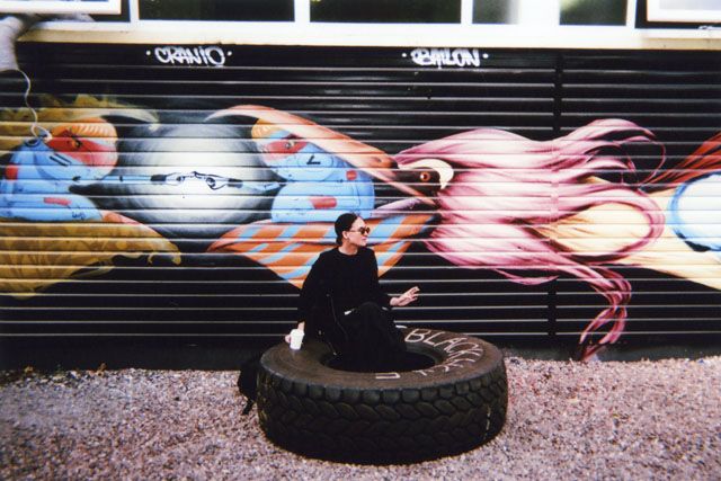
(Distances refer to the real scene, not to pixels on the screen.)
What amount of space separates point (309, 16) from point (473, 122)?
1.81 metres

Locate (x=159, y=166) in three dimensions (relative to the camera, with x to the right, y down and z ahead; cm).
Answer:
(-185, -69, 504)

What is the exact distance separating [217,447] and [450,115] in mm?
3434

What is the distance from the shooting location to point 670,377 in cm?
484

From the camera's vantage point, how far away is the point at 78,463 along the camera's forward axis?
134 inches

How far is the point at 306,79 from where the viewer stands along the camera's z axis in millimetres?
5004

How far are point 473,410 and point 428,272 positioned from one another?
2042 mm

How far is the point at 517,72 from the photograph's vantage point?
16.5 ft

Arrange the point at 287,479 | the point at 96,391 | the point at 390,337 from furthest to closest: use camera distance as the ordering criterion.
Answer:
the point at 96,391 > the point at 390,337 > the point at 287,479

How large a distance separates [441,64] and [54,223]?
3837mm

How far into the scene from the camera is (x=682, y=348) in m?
5.30

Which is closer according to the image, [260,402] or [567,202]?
[260,402]

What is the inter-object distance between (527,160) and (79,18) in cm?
427

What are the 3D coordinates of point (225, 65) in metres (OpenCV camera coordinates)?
(-1.22, -1.58, 4.95)

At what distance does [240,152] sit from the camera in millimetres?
5062

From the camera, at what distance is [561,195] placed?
5152 millimetres

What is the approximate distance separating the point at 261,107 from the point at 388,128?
3.87ft

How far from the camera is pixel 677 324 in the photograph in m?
5.28

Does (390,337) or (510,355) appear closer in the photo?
(390,337)

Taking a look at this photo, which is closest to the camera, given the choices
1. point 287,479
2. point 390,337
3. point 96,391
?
point 287,479

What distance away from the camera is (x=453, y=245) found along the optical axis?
5.20 metres

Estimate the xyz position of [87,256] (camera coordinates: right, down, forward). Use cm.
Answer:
(-253, 15, 505)

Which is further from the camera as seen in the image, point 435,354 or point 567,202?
point 567,202
